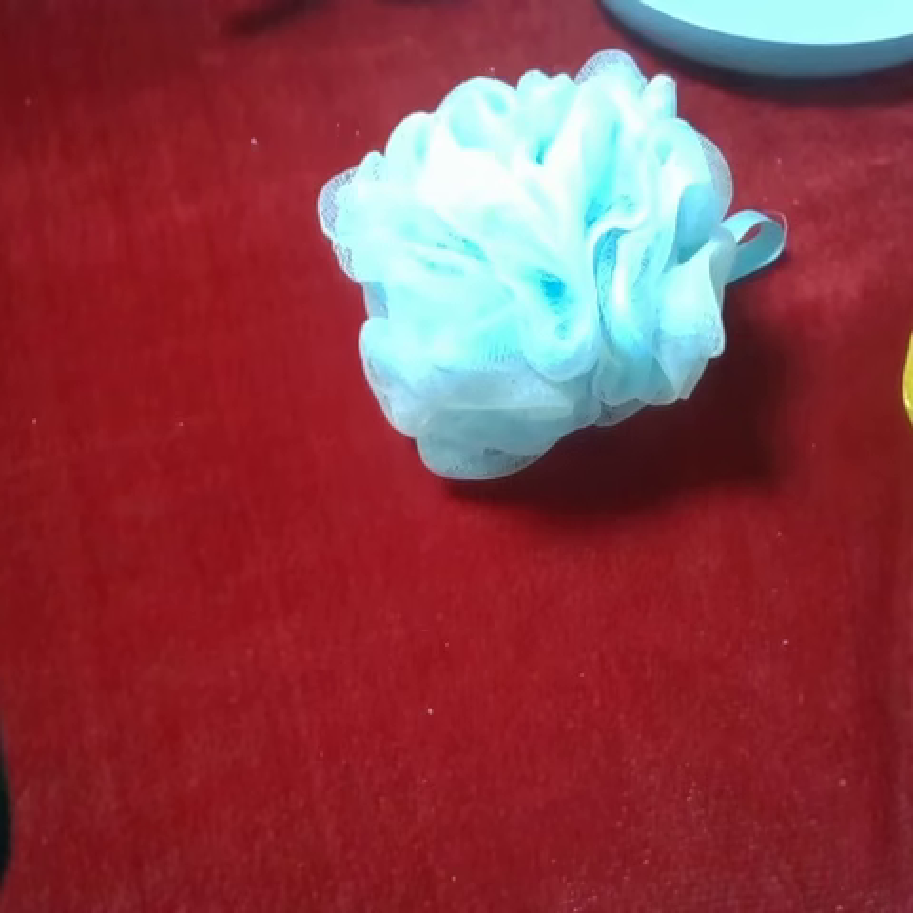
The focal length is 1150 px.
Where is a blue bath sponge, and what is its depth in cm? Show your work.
Position in the image: (541, 257)
Edges: (359, 333), (729, 173)
Size in pixels = √((729 − 359)² + (333 − 173)²) = 403 px
Physical size ≈ 12.6 cm
Distance from the camera = focal length × physical size / size in pixels = 1150 × 12.6 / 403 = 36.0 cm
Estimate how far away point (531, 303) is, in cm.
33.8
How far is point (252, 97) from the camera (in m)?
0.507
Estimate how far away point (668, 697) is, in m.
0.369
